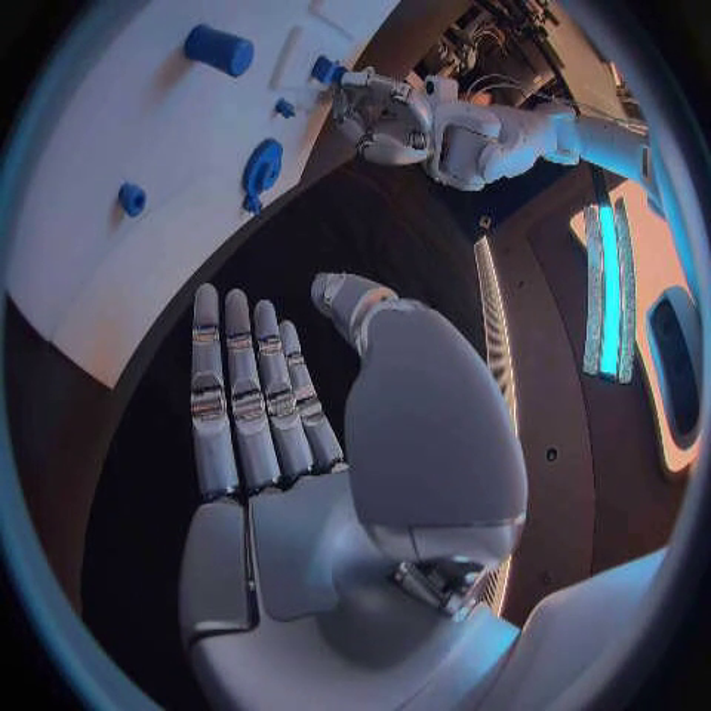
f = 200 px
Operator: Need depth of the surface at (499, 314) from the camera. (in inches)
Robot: It's about 62.7 inches away.
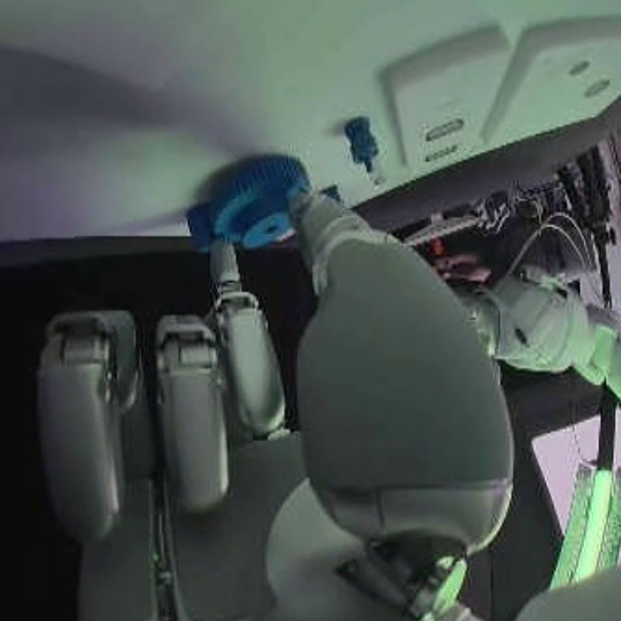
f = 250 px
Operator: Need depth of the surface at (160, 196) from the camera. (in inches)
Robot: It's about 4.4 inches away.
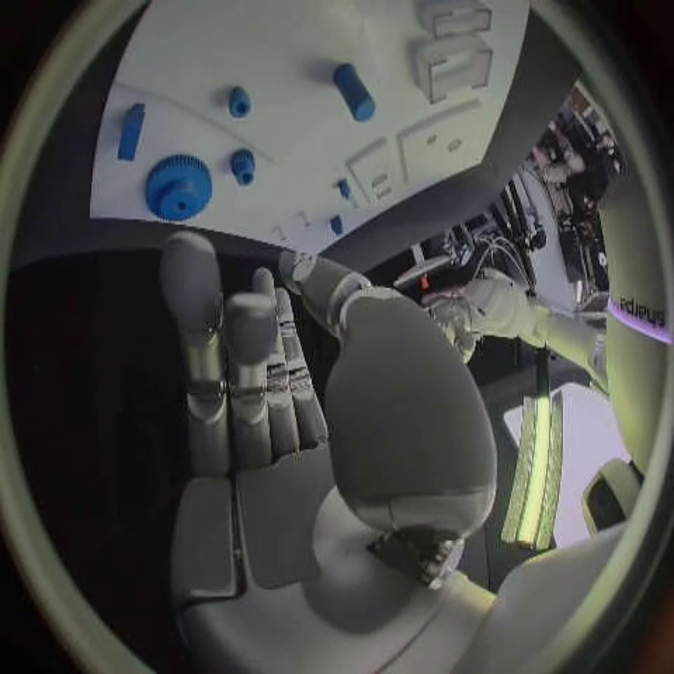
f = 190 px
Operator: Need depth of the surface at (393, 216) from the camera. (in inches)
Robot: It's about 14.6 inches away.
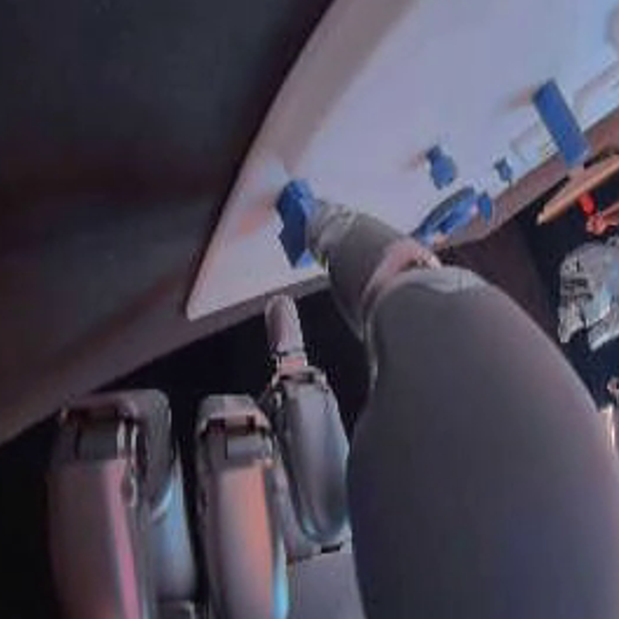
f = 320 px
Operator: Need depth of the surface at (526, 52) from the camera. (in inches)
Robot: It's about 3.8 inches away.
